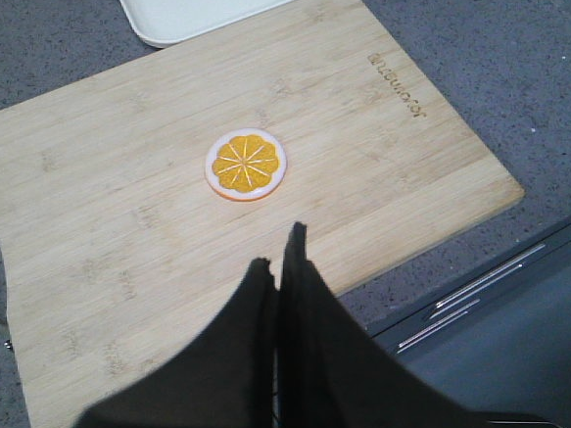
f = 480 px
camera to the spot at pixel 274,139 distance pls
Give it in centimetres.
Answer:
Roughly 34.0 centimetres.
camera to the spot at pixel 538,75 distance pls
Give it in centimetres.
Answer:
Roughly 37.5 centimetres.
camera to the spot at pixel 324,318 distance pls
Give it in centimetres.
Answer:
Roughly 8.9 centimetres.
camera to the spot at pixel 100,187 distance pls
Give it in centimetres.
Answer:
Roughly 33.0 centimetres.
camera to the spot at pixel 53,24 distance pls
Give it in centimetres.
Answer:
Roughly 42.2 centimetres.
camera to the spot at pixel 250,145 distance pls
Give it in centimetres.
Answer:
Roughly 33.9 centimetres.
